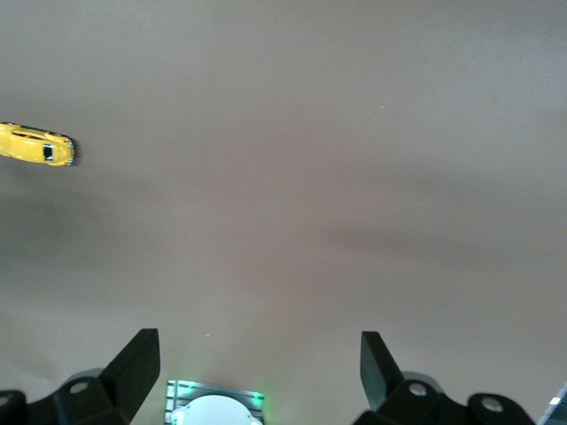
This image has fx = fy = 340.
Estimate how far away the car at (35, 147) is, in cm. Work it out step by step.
Physical span: about 4.9 cm
Opposite edges: (32, 162), (40, 129)
Span in the image = sqrt((40 - 32)^2 + (162 - 129)^2) = 34 px
Distance from the camera = focal length * physical span / span in the image = 340 * 4.9 / 34 = 49.0 cm
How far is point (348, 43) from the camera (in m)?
0.451
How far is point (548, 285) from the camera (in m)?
0.582
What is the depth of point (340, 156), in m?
0.507
